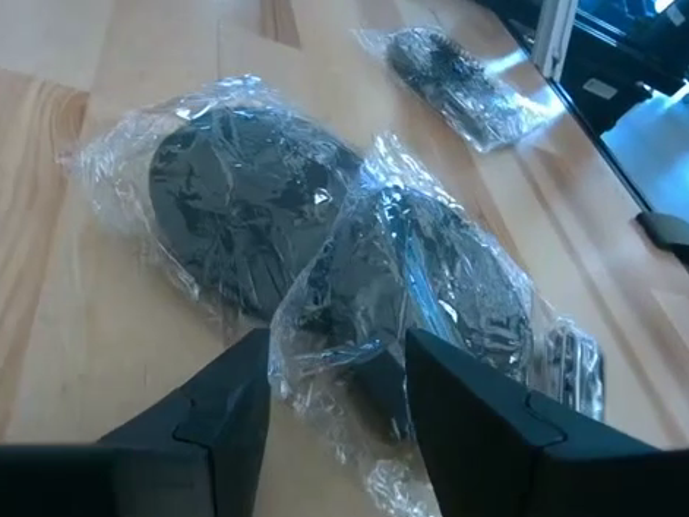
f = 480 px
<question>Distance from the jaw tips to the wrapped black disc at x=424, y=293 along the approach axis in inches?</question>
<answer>approx. 0.7 in</answer>
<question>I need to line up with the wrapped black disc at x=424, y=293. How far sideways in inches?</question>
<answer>right: 0.8 in</answer>
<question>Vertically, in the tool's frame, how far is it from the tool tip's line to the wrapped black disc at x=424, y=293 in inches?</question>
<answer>up: 0.3 in</answer>
